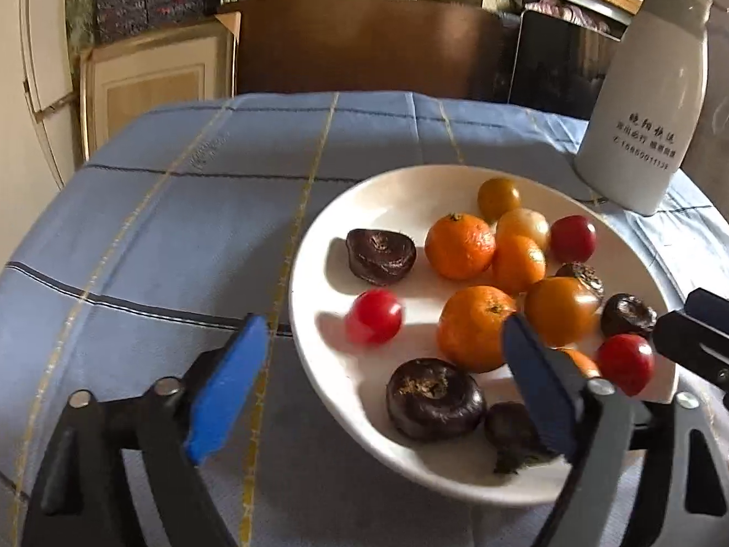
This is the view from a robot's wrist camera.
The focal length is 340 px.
Compute the depth of the white plate seen at x=349, y=377 in camera coordinates. Round it. Answer in a sentence.

The white plate seen at x=349, y=377 sits 15 cm from the camera.

Compute the depth of the orange fruit seen at x=460, y=242 in camera coordinates. Round it. Answer in a sentence.

The orange fruit seen at x=460, y=242 sits 20 cm from the camera.

Compute the depth of the small red fruit seen at x=374, y=317 in camera coordinates. Round it. Answer in a sentence.

The small red fruit seen at x=374, y=317 sits 16 cm from the camera.

Compute the depth of the white thermos jug seen at x=650, y=100 in camera coordinates. Round it. Answer in a sentence.

The white thermos jug seen at x=650, y=100 sits 26 cm from the camera.

Compute the depth of the blue checked cloth seen at x=181, y=225 in camera coordinates. Round it. Answer in a sentence.

The blue checked cloth seen at x=181, y=225 sits 24 cm from the camera.

Can I get the width of the small red fruit seen at x=374, y=317? Round it. Answer in a sentence.

The span of the small red fruit seen at x=374, y=317 from edge to edge is 3 cm.

In this image, is the orange fruit seen at x=460, y=242 narrower than 2 cm? Write 1 for yes and 0 for no.

0

